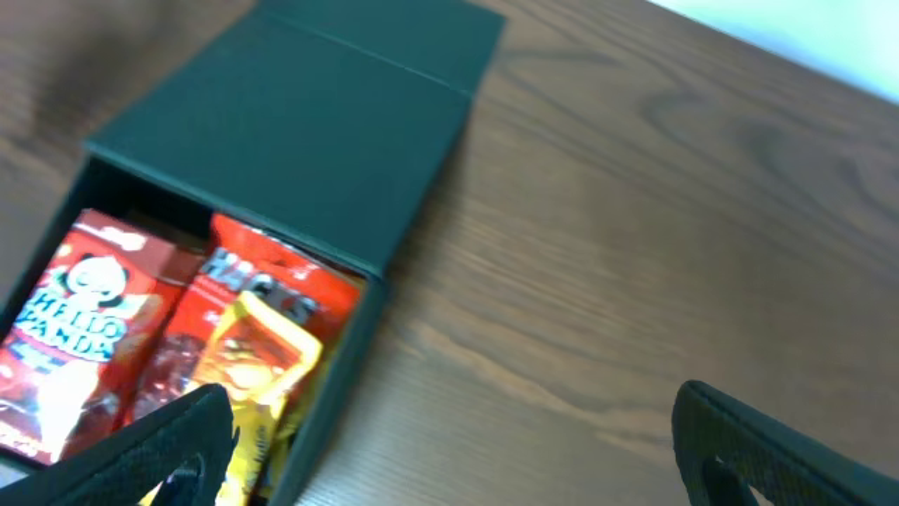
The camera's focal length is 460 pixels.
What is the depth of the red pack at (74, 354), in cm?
25.3
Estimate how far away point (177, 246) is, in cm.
27.9
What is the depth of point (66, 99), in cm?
36.4
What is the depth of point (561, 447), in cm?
33.7
